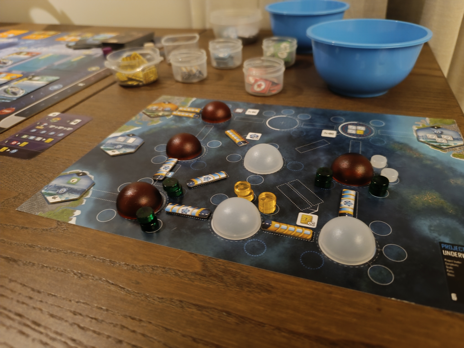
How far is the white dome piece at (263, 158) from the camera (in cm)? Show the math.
Endpoints: (243, 160), (283, 160)
True span: about 3.0 cm
Span in pixels = 283 - 243 = 40 px
Focal length: about 320 px
Depth = focal length * true span / span in pixels = 320 * 3.0 / 40 = 24.0 cm
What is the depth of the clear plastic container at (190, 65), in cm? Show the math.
Endpoints: (170, 63), (206, 63)
True span: about 4.7 cm
Span in pixels = 206 - 170 = 36 px
Depth = focal length * true span / span in pixels = 320 * 4.7 / 36 = 41.8 cm
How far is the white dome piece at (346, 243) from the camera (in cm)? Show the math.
Endpoints: (318, 240), (375, 240)
True span: about 3.3 cm
Span in pixels = 375 - 318 = 57 px
Depth = focal length * true span / span in pixels = 320 * 3.3 / 57 = 18.5 cm
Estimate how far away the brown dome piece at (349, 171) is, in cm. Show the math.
Endpoints: (331, 168), (373, 168)
True span: about 3.1 cm
Span in pixels = 373 - 331 = 42 px
Depth = focal length * true span / span in pixels = 320 * 3.1 / 42 = 23.6 cm
